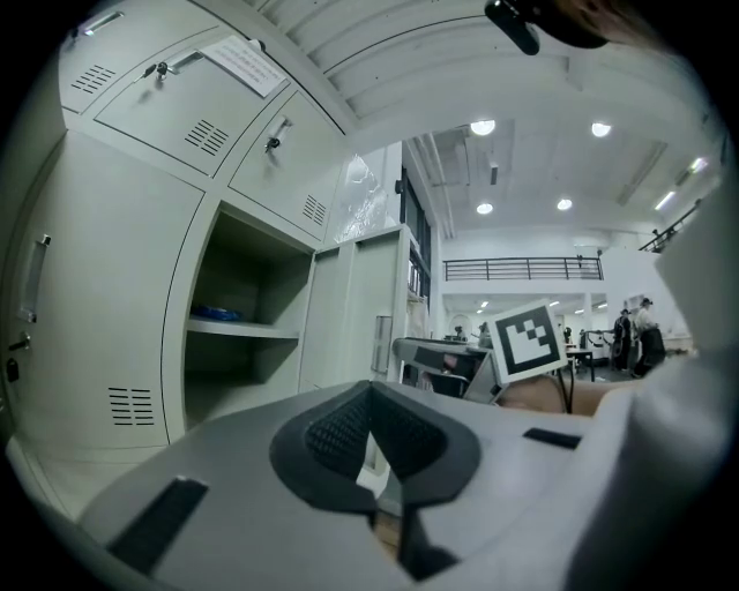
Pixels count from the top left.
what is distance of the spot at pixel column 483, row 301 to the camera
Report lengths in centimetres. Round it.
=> That's 555 cm.
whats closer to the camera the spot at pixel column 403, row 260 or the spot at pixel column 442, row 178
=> The closer one is the spot at pixel column 403, row 260.
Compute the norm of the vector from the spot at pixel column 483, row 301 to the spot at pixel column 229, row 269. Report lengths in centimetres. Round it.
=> It comes to 680 cm.
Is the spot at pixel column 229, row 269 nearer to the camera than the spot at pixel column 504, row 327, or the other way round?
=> It's the spot at pixel column 504, row 327.
